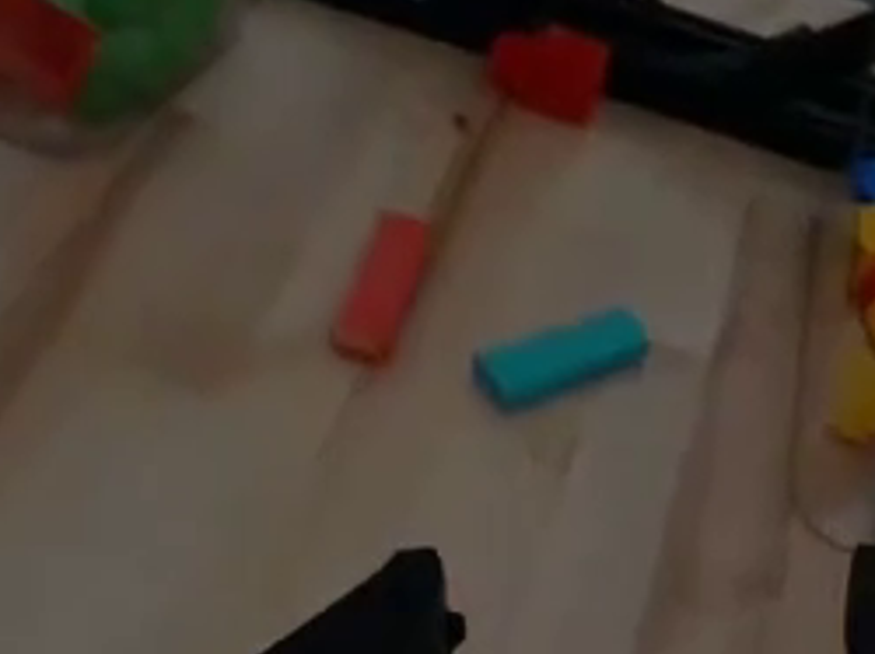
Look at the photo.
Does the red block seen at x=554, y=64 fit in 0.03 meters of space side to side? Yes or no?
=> no
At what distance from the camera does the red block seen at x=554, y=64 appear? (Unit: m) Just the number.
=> 0.574
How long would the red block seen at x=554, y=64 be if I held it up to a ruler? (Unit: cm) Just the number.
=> 6.2
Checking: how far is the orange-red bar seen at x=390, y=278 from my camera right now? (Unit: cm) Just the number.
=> 47.9
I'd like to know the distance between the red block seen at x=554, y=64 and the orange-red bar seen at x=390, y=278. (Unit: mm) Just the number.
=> 167
